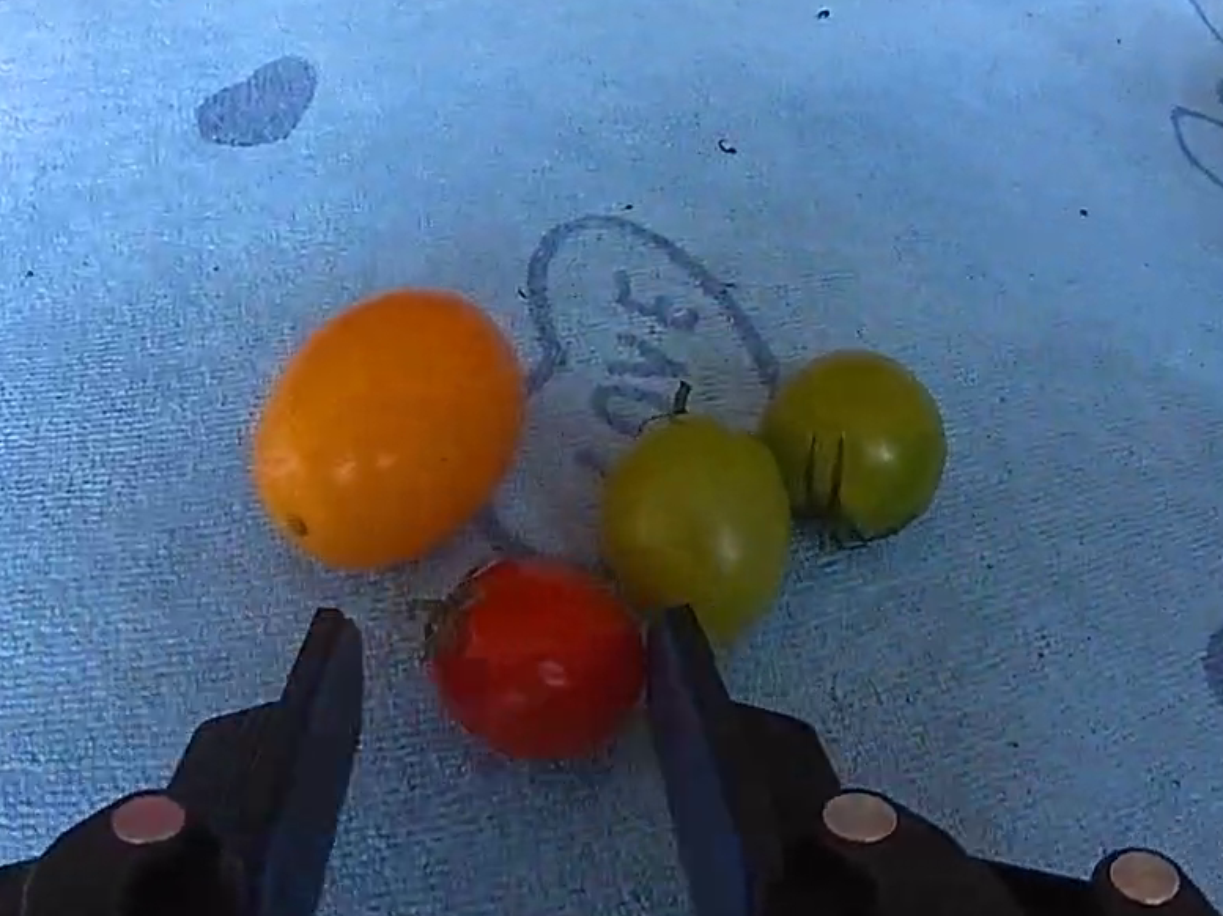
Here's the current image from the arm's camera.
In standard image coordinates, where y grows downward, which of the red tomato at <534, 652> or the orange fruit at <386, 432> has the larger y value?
The red tomato.
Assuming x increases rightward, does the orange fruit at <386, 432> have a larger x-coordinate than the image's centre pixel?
No.
